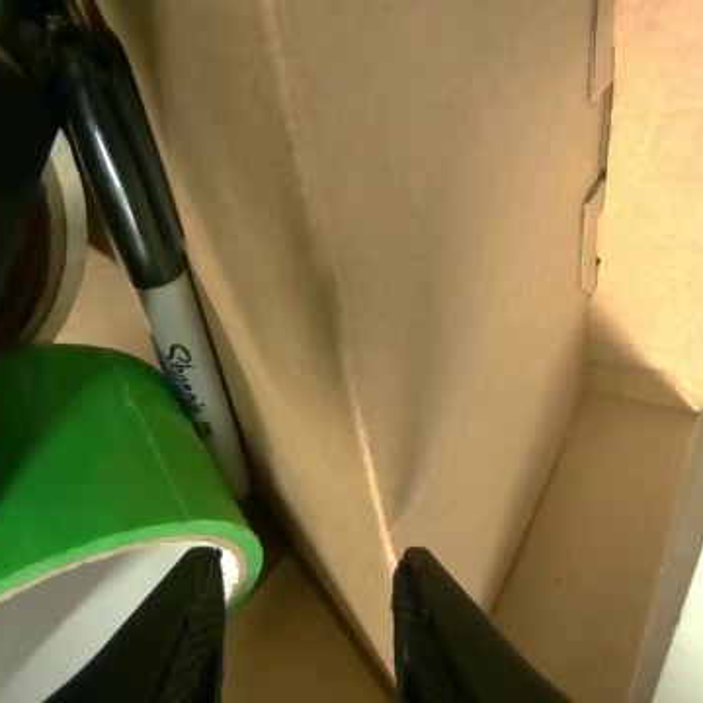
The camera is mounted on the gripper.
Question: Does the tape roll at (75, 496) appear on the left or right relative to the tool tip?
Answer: From the hand's current position, the tape roll at (75, 496) is to the left.

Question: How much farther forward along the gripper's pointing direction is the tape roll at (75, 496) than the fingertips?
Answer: The forward distance from the fingertips along the gripper's pointing direction to the tape roll at (75, 496) is 1.7 cm.

